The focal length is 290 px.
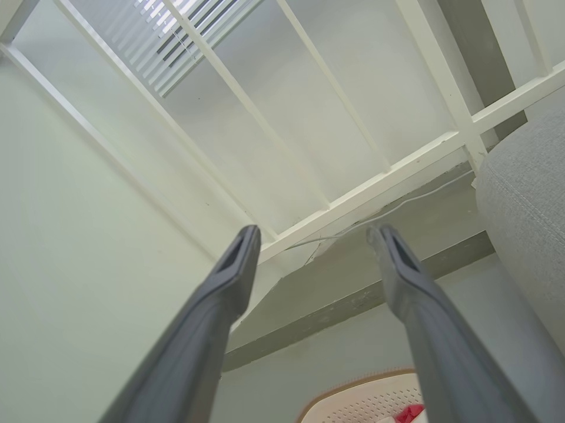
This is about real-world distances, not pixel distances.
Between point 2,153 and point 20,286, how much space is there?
0.340 metres

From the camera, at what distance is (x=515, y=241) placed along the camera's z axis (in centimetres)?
32.3

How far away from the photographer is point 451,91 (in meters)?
0.620

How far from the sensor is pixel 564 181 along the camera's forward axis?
0.879ft

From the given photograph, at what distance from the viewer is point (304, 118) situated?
951 millimetres

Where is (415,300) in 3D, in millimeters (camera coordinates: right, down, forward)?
(36, 24, 75)

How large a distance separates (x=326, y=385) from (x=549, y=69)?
0.889 metres

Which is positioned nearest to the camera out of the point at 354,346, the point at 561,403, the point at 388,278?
the point at 388,278

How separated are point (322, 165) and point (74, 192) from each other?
29.18 inches

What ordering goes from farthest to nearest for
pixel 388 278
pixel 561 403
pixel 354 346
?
pixel 354 346
pixel 561 403
pixel 388 278

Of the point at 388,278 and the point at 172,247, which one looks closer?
the point at 388,278

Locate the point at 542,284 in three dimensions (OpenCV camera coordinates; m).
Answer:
(0.277, 0.079, 0.277)

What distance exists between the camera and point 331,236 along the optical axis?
3.585 ft

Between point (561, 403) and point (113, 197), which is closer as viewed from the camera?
point (561, 403)

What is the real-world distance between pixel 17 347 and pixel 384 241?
3.316 ft

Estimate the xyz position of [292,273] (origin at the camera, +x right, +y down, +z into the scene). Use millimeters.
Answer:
(40, 229, 1062)

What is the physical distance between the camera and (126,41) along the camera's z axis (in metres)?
0.858

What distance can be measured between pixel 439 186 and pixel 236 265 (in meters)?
0.920

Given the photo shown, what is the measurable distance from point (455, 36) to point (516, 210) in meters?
0.724

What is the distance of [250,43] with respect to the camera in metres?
0.874

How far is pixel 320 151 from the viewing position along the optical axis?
99.5cm

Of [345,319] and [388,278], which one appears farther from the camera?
[345,319]

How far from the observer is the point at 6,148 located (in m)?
0.749
